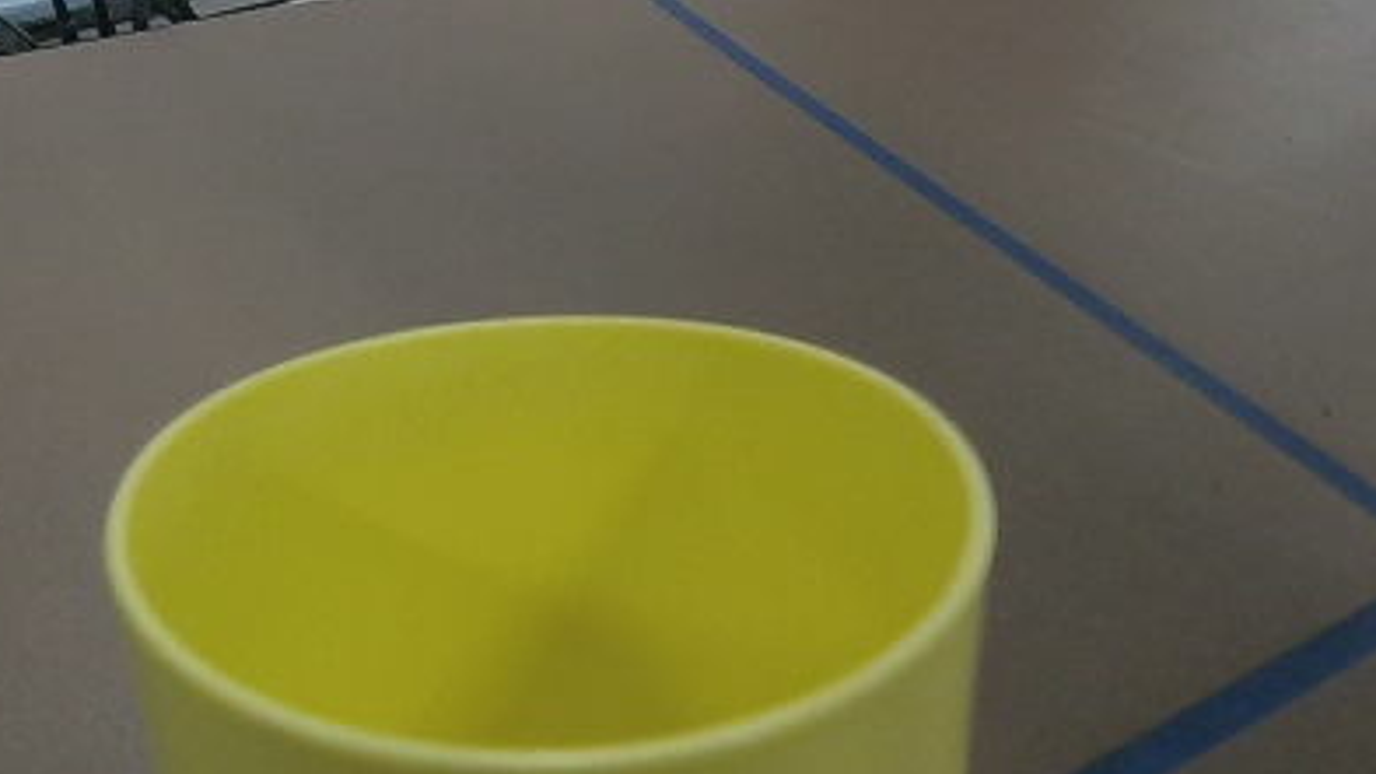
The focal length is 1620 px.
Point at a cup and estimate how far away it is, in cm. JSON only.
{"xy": [558, 639], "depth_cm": 16.6}
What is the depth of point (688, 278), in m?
0.495
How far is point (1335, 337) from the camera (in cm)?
49.7
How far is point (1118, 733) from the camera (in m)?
0.361
